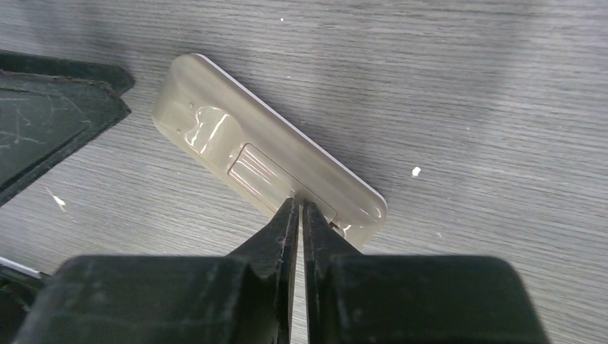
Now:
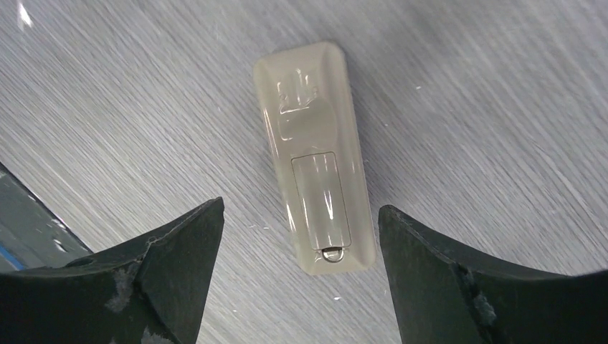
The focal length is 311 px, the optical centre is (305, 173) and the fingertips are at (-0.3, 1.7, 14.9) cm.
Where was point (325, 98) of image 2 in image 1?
[204, 103]
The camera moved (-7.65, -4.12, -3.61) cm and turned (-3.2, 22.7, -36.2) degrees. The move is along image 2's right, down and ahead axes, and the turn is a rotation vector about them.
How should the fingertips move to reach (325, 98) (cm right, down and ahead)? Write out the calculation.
In image 1: (204, 103)
Lens distortion: small
Corrected for the turn = (204, 103) rotated by (3.2, -22.7, 36.2) degrees = (133, -31)
Shift in x = 133 - 325 = -192 px
Pixels from centre = 133 - 305 = -172 px
Depth = (focal length · move right - pixels from centre · move ahead) / shift = (311 · (-7.65) - (-172) · (-3.61)) / (-192) = (-2379.15 - 620.92) / (-192) = -3000.07 / (-192) = 15.6 cm
Right of the camera = (x - centre x) · depth / focal length = (325 - 305) · 15.6 / 311 = 1.0 cm
Down from the camera = (y - centre y) · depth / focal length = (98 - 173) · 15.6 / 311 = -3.8 cm
From the fingertips = (right, down, depth) - fingertips = (1.0, -3.8, 15.6) - (-0.3, 1.7, 14.9) = (1.3, -5.5, 0.7) cm
Between the fingers? no
